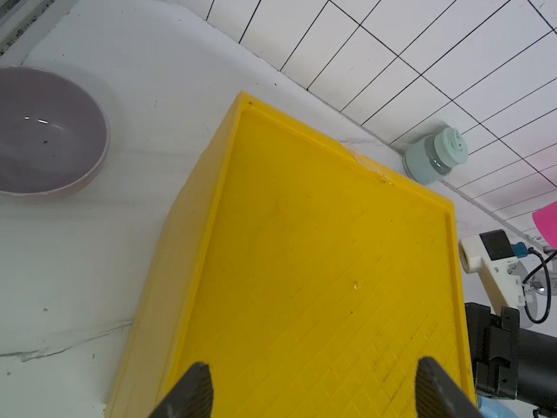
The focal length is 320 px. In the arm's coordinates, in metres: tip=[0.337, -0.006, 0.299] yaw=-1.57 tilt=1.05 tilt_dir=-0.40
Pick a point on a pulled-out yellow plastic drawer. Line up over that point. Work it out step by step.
Pulled-out yellow plastic drawer: pixel (305, 288)
Spot straight below the gripper: (225, 367)
Error right in the picture ≈ 0.042 m
Error up in the picture ≈ 0.036 m
Picture right, in the arm's axes = (cos(yaw), sin(yaw)) = (cos(-1.57), sin(-1.57)) = (0.001, -1.000)
Picture up, in the arm's axes = (-sin(yaw), cos(yaw)) = (1.000, 0.001)
Move = error right × picture right + error up × picture up = 0.042 × (0.001, -1.000) + 0.036 × (1.000, 0.001) = (0.036, -0.042) m
New position = tip + move = (0.337, -0.006) + (0.036, -0.042) = (0.373, -0.048) m
Length of the move = √(0.036² + (-0.042)²) = 0.055 m
Lined up already (within 0.02 m)? 0.055 ≥ 0.02, so no
